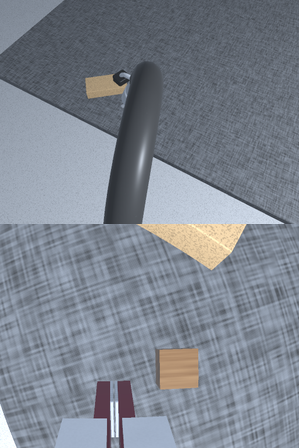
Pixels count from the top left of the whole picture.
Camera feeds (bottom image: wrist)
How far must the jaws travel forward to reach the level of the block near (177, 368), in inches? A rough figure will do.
The block near (177, 368): 1 inch.
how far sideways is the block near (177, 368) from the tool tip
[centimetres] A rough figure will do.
4 centimetres to the right, approximately.
